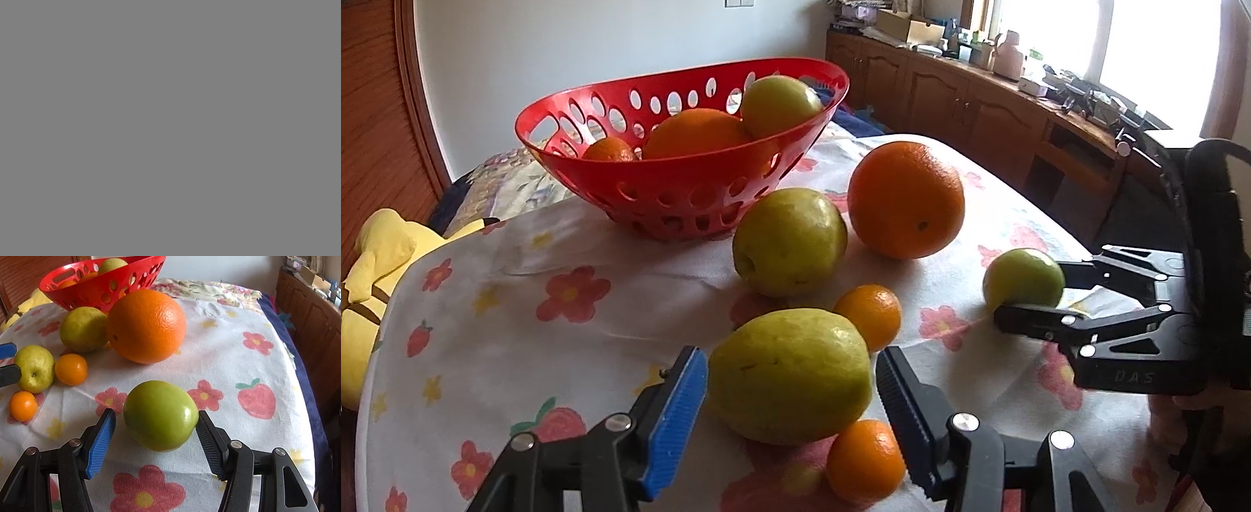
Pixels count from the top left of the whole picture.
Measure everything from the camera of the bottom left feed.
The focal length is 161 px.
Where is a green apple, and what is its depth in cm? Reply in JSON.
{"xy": [159, 413], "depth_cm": 9.1}
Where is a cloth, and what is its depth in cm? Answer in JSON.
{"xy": [237, 327], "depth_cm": 22.9}
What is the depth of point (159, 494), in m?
0.092
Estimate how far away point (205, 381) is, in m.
0.162
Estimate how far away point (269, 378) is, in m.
0.157
